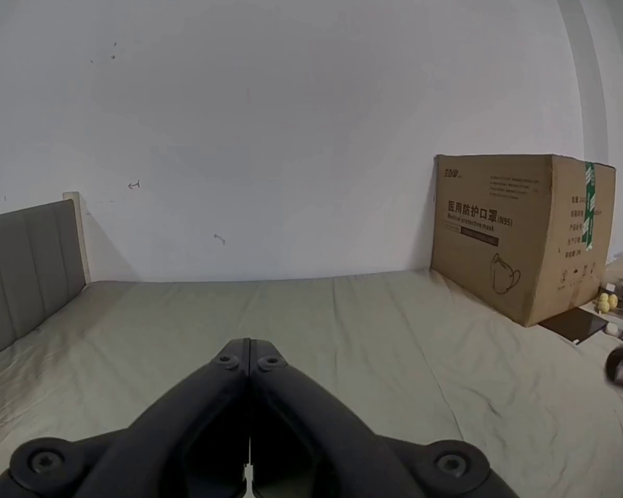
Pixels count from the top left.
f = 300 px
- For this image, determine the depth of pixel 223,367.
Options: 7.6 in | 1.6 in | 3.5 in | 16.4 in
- 3.5 in
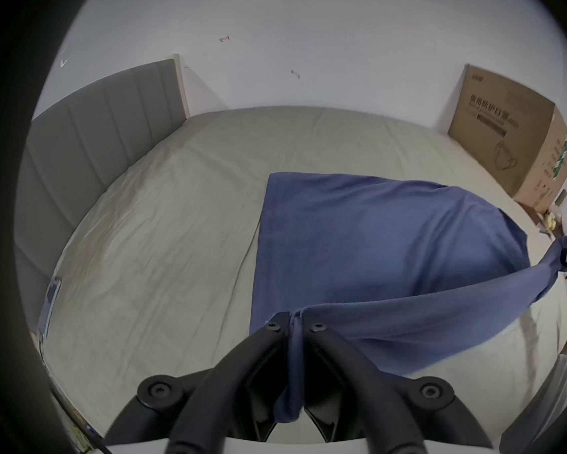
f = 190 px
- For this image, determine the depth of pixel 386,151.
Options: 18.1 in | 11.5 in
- 18.1 in
